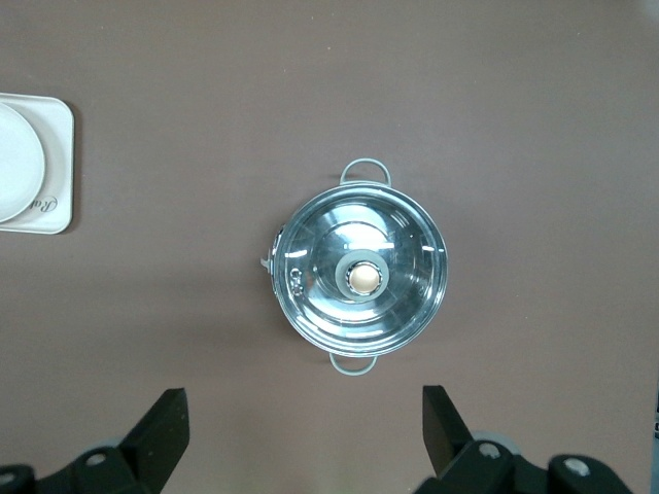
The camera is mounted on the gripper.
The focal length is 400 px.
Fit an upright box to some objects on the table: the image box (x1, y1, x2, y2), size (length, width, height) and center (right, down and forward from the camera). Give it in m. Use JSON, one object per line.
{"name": "silver metal pot", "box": [262, 158, 447, 376], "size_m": [0.279, 0.260, 0.161], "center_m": [0.048, 0.050, 0.599]}

